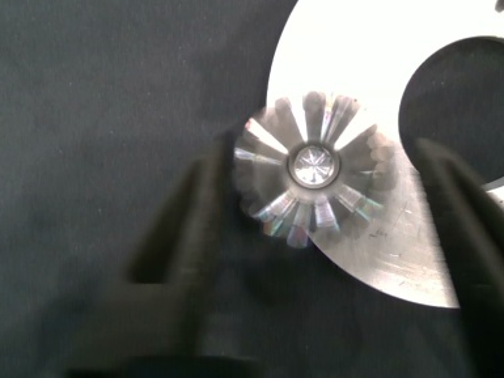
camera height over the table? 0.149 metres
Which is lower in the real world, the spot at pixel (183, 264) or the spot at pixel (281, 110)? the spot at pixel (281, 110)
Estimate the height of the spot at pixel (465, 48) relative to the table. 0.000 metres
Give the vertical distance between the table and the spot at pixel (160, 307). 0.085 metres
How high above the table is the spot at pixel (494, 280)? 0.075 metres
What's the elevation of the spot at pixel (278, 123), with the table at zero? 0.024 metres
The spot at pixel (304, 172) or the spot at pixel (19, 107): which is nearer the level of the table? the spot at pixel (19, 107)
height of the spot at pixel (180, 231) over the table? 0.068 metres
